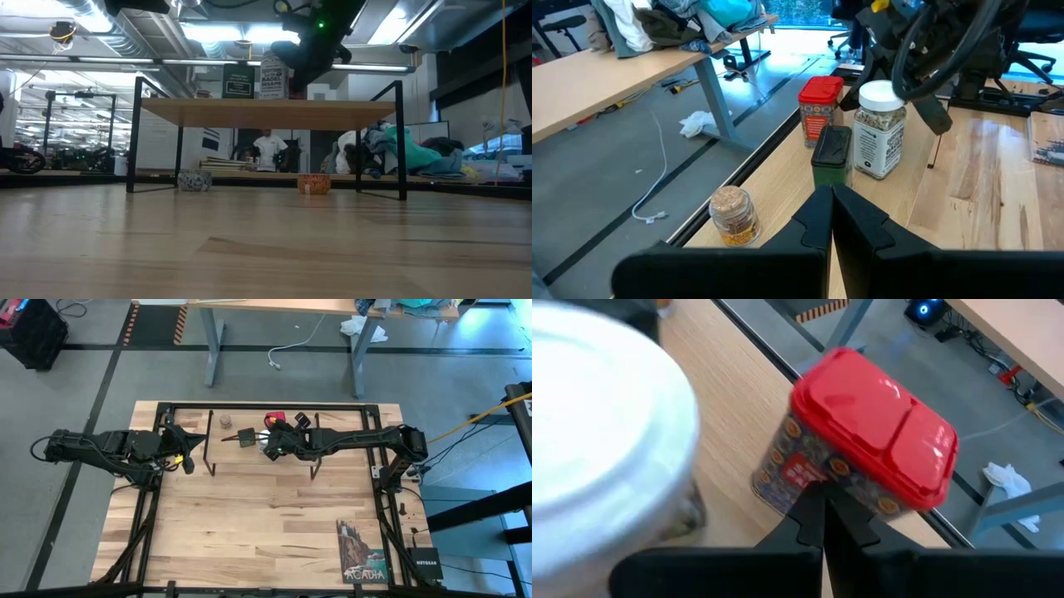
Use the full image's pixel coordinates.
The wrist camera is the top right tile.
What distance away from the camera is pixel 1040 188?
1.543 feet

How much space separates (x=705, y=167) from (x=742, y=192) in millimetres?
1686

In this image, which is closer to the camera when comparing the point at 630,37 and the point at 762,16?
the point at 630,37

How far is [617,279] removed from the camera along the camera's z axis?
36mm

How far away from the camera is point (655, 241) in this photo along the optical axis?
1.411m

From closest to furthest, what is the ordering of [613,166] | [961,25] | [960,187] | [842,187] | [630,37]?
[842,187], [961,25], [960,187], [630,37], [613,166]

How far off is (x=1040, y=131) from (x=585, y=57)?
5.908ft

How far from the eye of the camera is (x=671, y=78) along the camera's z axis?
10.409 ft

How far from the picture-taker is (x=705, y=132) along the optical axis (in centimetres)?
209.5

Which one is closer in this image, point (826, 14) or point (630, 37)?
point (630, 37)

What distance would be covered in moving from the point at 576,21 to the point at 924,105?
3.728 meters

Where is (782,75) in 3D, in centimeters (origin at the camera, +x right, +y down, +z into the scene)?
(-19.1, -83.7, 291.2)

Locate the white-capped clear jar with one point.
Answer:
[878,129]

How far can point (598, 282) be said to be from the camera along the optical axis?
126.2 cm

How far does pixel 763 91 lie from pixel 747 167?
2.189 meters

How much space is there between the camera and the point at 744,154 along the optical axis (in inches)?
75.14

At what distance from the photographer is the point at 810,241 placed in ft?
0.202

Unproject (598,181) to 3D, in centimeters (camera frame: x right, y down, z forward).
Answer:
(-140.8, 20.3, 186.1)
